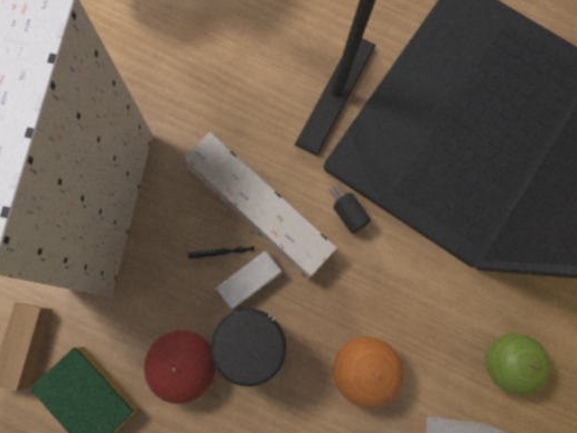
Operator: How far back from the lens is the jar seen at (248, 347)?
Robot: 48.6 centimeters
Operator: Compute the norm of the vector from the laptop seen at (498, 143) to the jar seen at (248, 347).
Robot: 38.1 centimeters
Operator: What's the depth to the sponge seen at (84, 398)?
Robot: 54.2 centimeters
